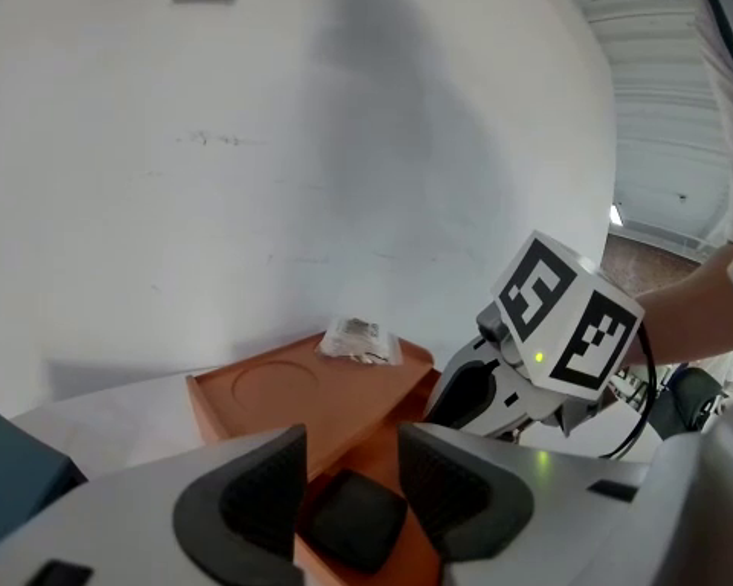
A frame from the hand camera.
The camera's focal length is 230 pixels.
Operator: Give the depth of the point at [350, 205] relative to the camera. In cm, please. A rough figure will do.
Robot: I'd estimate 33 centimetres.
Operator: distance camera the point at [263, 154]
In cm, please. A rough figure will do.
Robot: The camera is 26 centimetres from the point at [263, 154].
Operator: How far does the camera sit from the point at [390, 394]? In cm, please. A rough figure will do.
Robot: Maybe 21 centimetres.
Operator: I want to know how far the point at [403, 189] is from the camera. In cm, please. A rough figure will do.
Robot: The camera is 36 centimetres from the point at [403, 189].
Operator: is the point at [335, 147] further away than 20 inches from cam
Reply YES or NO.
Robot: NO
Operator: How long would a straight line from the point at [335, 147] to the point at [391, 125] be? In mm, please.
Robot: Approximately 102 millimetres.
